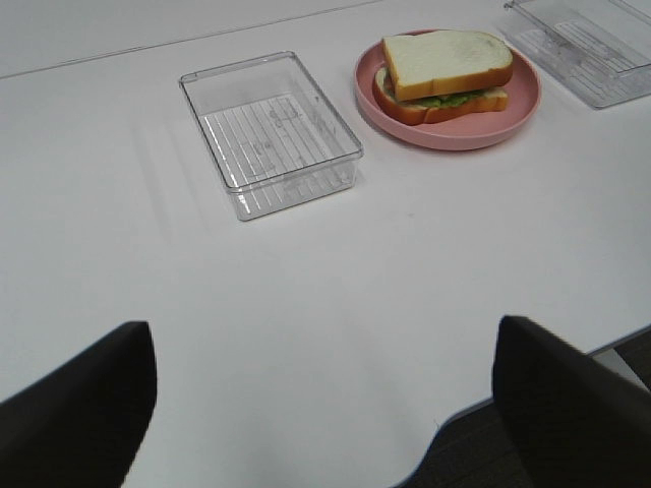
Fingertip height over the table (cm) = 24
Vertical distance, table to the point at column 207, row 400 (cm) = 0
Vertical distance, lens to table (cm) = 36
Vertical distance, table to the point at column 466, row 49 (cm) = 6
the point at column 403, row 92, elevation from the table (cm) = 4
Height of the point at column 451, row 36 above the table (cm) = 6
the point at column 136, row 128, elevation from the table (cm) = 0
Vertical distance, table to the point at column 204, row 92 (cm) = 3
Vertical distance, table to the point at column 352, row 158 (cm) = 4
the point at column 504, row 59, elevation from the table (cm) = 6
